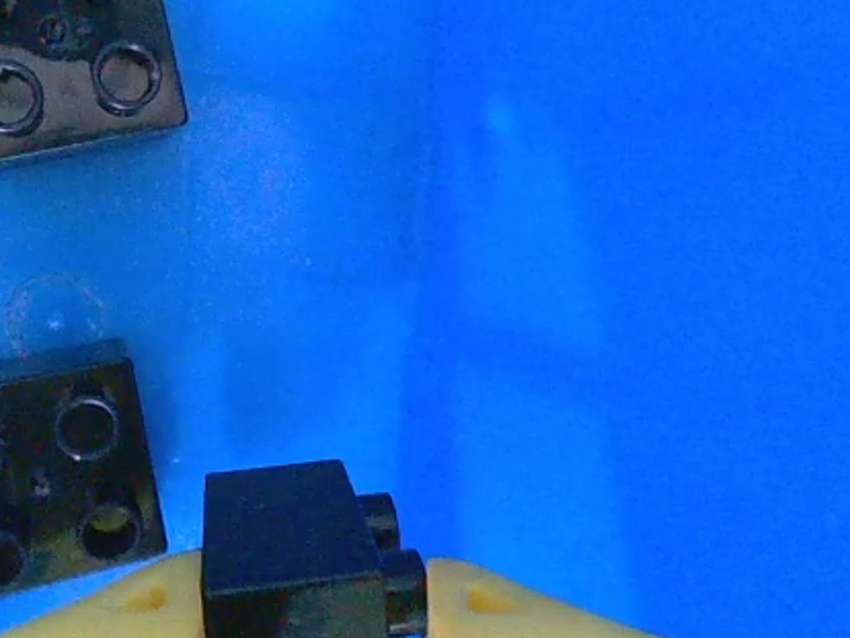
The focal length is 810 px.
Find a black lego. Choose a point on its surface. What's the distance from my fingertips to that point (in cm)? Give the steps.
Where the fingertips would meet: at (317, 607), depth ≈ 9.3 cm
Black lego: at (298, 597), depth ≈ 8.1 cm
Forward = object depth − fingertip depth = 8.1 − 9.3 = -1.2 cm
Right of the fingertips ≈ -0.2 cm
Down from the fingertips ≈ -0.5 cm
Total distance = √(forward² + right² + down²) = √((-1.2)² + (-0.2)² + (-0.5)²) = 1.3 cm
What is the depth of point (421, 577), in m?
0.083
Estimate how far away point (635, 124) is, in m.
0.096
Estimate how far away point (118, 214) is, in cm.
13.4
